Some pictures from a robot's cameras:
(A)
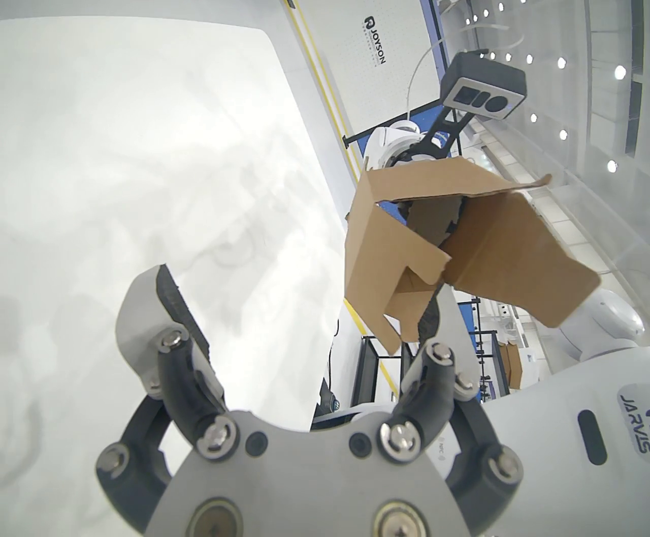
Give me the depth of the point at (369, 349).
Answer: 226.6 cm or so.
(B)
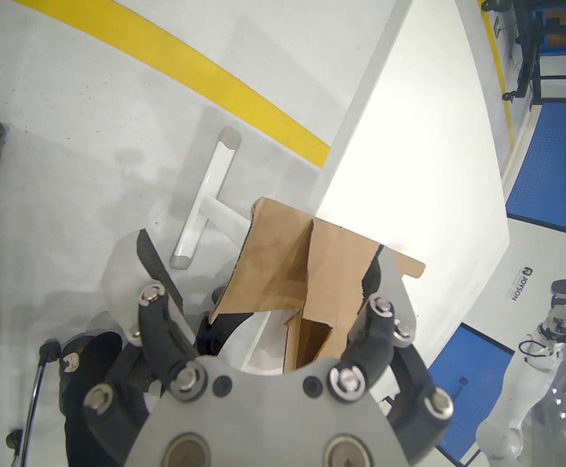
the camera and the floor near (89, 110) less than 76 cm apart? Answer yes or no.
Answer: Yes
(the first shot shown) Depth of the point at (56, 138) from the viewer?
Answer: I'd estimate 16.8 cm.
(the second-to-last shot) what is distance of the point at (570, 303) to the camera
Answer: I'd say 11.8 cm.
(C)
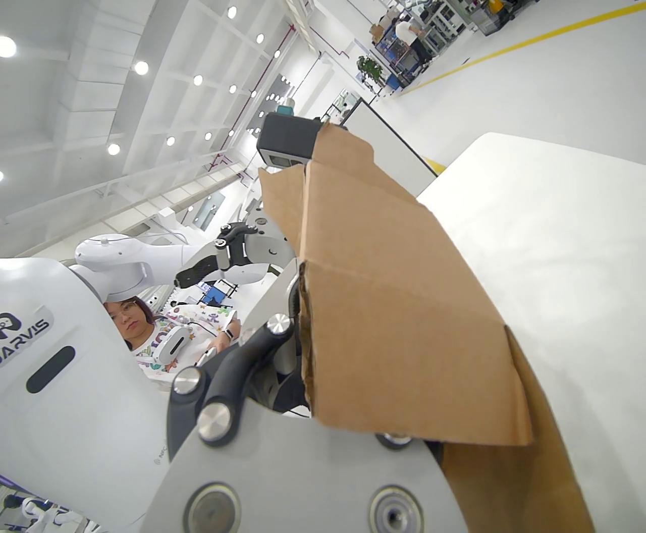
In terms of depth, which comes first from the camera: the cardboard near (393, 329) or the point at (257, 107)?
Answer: The cardboard near (393, 329) is the nearer one.
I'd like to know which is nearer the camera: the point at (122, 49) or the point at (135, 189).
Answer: Going with the point at (122, 49).
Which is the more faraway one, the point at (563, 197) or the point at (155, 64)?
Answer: That would be the point at (155, 64).
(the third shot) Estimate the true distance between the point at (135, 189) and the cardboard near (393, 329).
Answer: Approximately 648.3 cm.
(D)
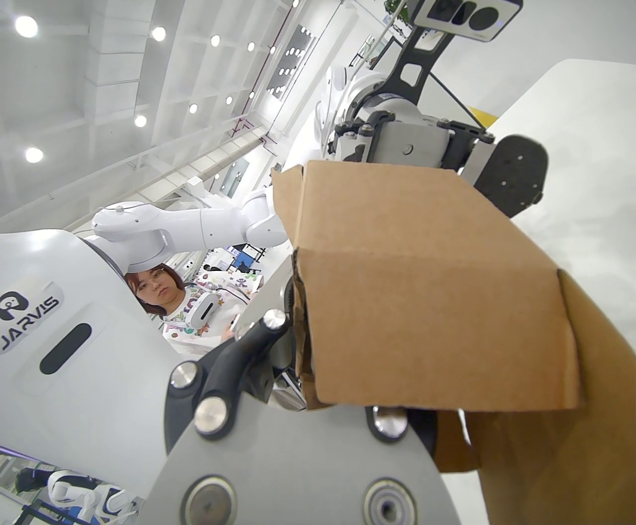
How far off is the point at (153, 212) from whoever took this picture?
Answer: I'd say 46.1 cm.
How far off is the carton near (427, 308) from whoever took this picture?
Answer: The depth is 6.5 cm.
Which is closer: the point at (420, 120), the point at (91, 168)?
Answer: It looks like the point at (420, 120) is nearer.
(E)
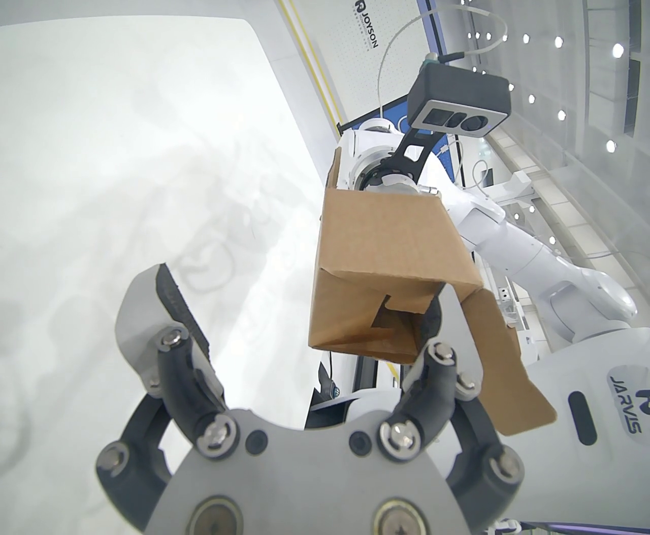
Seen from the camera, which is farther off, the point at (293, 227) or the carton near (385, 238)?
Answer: I think the point at (293, 227).
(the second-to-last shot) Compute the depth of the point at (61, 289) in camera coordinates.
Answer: Approximately 28.1 cm.
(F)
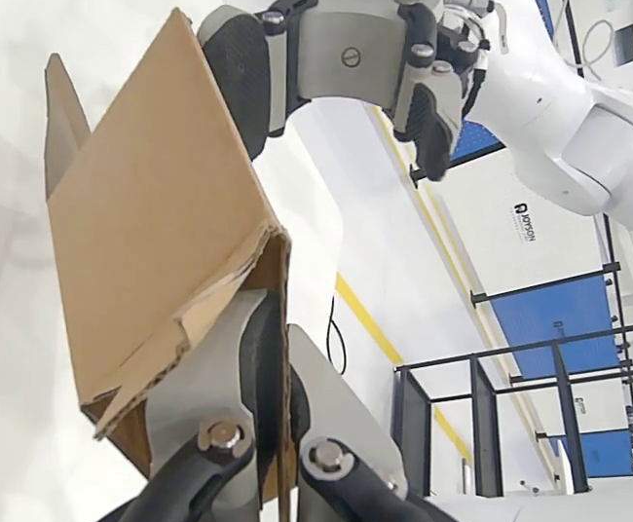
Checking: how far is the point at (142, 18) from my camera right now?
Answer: About 41.6 cm from the camera.
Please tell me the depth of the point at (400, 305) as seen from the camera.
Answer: Roughly 256.8 cm.
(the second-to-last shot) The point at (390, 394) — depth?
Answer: 57.0 cm from the camera.
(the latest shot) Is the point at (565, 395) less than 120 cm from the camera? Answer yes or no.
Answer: No
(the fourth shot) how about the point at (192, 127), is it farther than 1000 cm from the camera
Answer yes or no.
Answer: No
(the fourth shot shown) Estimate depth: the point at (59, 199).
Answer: About 359.6 cm from the camera.
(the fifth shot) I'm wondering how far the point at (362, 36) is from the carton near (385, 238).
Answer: It comes to 297.4 cm.
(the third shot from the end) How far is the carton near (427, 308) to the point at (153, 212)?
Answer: Roughly 53.5 cm.
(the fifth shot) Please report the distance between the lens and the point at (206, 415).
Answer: It's about 6.2 cm away.
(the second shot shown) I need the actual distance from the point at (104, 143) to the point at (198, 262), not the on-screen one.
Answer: approx 45.3 cm
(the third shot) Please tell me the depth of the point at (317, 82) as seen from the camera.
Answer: Its depth is about 548.6 cm.
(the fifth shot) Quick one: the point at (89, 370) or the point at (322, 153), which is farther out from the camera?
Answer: The point at (322, 153) is the farther one.
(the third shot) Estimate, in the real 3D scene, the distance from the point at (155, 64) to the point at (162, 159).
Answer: Straight line: 198.1 cm.
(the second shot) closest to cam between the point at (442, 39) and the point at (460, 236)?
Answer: It's the point at (442, 39).
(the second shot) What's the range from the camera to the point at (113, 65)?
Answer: Maybe 48.9 cm.
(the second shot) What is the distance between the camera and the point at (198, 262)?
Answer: The depth is 77.5 cm.
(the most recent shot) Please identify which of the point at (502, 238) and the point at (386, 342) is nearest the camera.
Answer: The point at (386, 342) is closer to the camera.
